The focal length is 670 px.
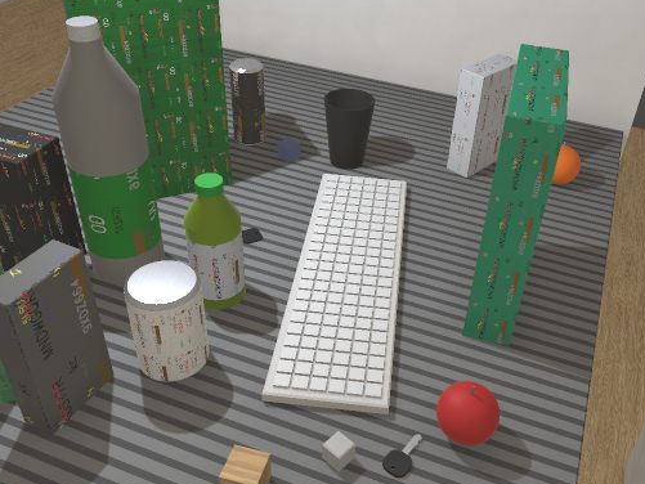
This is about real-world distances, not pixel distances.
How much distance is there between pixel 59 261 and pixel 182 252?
11.26 inches

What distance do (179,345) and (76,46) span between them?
0.317 m

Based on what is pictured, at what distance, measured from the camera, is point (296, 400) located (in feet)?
2.254

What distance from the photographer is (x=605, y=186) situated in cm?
104.1

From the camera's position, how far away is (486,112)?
3.269 feet

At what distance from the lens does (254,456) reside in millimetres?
605

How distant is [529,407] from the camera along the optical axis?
0.691 m

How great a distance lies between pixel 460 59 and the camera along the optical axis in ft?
4.098

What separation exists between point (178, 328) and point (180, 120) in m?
0.365

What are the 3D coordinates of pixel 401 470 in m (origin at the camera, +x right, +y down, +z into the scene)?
(0.074, 0.215, 0.628)

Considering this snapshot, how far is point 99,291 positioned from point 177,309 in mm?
214

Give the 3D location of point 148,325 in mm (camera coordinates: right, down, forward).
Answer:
(-168, 80, 663)

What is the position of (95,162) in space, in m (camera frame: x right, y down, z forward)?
(-0.242, -0.085, 0.733)

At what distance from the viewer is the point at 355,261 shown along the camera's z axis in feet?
2.795

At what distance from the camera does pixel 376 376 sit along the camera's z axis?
0.701 m

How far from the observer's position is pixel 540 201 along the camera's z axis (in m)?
0.639
